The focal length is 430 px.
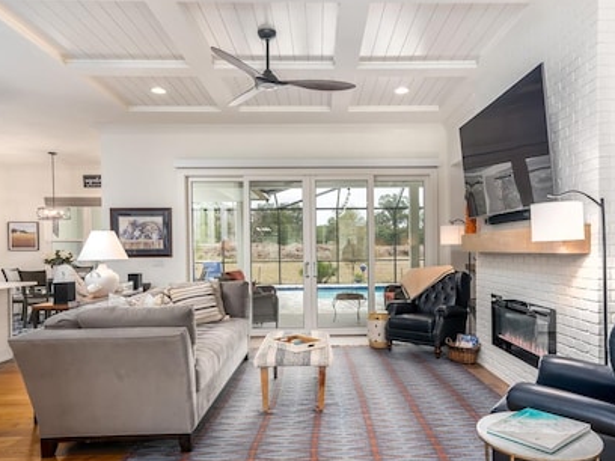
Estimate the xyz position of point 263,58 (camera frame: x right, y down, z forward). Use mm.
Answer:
(-396, -1579, 4051)

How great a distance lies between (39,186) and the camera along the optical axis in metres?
8.58

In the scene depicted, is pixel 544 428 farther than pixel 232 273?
No

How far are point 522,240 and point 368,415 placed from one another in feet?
5.79

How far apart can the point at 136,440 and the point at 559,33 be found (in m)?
3.93

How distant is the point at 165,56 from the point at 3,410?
10.7ft

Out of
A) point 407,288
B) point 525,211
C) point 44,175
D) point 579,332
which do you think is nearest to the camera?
point 579,332

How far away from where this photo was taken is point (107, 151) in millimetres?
6043

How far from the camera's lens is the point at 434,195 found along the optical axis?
19.3 feet

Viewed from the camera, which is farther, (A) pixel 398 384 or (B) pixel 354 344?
(B) pixel 354 344

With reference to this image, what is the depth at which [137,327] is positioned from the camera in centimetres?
263

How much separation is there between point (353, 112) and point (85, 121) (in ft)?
11.4

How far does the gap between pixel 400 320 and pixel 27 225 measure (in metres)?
7.47

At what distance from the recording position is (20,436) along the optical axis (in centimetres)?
299

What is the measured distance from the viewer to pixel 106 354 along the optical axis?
2.53m

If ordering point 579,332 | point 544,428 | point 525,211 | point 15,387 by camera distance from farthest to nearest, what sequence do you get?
point 15,387 → point 525,211 → point 579,332 → point 544,428

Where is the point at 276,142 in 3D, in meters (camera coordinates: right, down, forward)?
(-0.40, -1.19, 5.97)

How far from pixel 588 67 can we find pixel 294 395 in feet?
10.4

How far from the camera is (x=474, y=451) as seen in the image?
8.22 ft

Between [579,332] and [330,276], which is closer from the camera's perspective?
[579,332]

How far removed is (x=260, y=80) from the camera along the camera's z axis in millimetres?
3511

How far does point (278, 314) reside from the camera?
605 centimetres

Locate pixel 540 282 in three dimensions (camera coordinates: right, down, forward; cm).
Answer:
(180, 40, 322)
